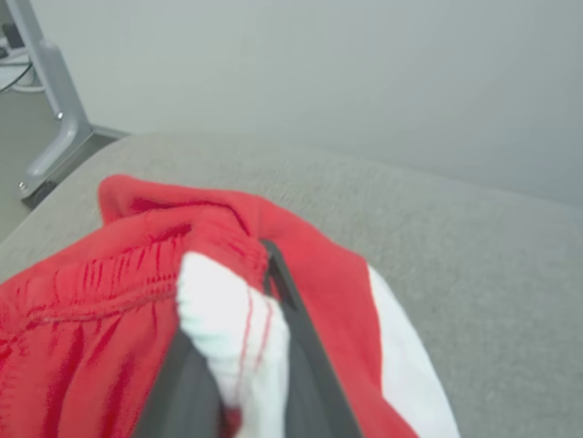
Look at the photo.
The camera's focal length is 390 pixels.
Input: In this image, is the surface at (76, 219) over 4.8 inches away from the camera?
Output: Yes.
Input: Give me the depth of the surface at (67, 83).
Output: Roughly 28 inches.
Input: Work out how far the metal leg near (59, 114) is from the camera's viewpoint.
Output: Roughly 31 inches.
